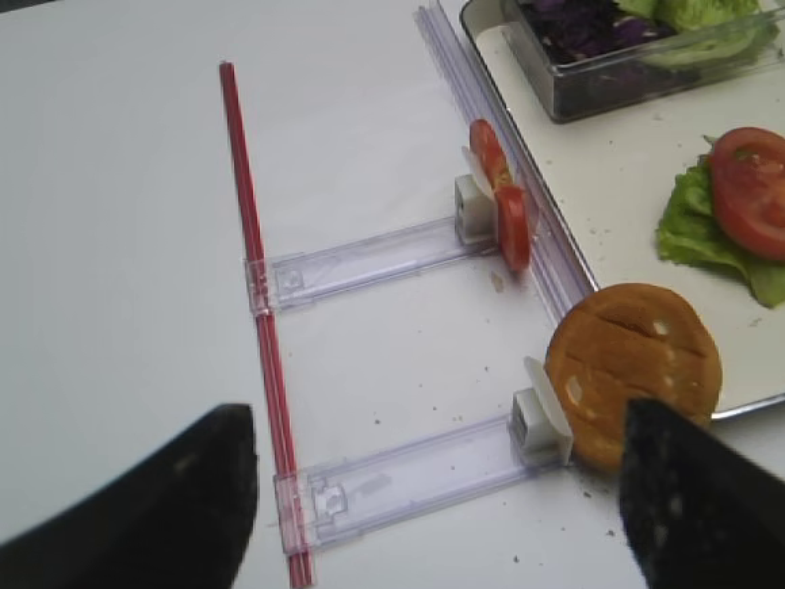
Prompt: Would moving the gripper 110 mm in its pointing direction leave it still before the tomato slice at x=768, y=206?
Response: Yes

Prompt: Align with the tomato slice at x=768, y=206: left or right?
Response: Easy: right.

